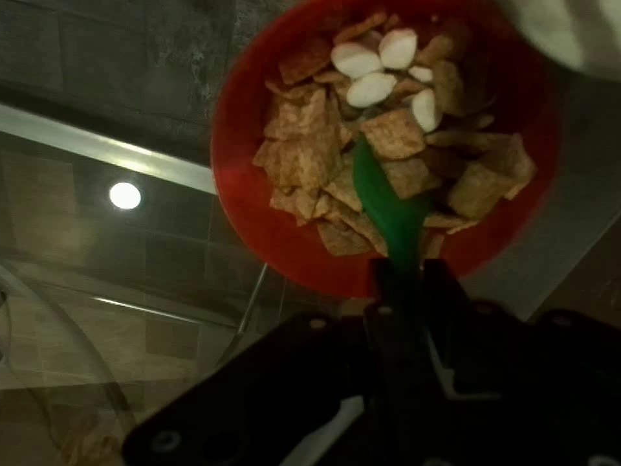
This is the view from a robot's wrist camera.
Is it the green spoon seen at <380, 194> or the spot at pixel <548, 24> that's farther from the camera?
The green spoon seen at <380, 194>.
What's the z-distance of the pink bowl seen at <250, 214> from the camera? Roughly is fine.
Approximately 7 in.
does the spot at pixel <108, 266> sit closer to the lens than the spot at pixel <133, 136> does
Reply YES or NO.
NO.
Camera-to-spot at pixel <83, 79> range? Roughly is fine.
Approximately 38 in.
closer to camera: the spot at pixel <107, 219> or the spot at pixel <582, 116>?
The spot at pixel <582, 116>.
